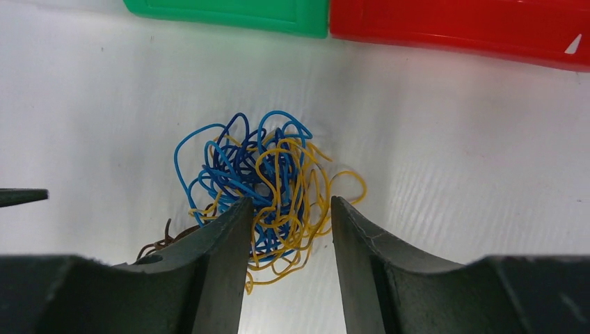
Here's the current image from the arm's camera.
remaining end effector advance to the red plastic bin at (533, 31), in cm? 4.4 cm
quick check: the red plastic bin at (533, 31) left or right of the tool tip right
